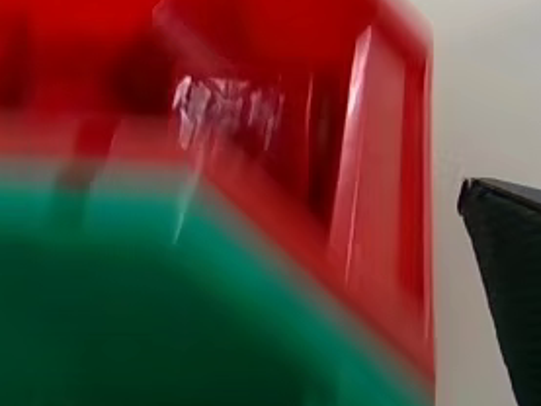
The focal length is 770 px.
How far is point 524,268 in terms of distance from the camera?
9.3 centimetres

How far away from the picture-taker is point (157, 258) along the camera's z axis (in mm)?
116

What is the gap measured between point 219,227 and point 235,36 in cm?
12.2

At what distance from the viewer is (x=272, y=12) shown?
221 mm

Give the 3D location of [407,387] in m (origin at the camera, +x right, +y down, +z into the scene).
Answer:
(0.022, 0.030, 0.134)

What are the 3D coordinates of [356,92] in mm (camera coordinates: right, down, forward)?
(20, -27, 193)

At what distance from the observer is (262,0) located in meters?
0.219

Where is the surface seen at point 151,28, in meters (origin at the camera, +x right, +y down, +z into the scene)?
(-0.036, -0.053, 0.228)

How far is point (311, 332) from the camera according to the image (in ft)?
0.412

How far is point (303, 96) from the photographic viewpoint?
0.222 metres

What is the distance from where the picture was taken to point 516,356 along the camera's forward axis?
9.5 cm

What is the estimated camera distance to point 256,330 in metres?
0.124

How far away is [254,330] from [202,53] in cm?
11.9

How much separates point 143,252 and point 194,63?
116 mm

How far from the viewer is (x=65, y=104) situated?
0.224 metres
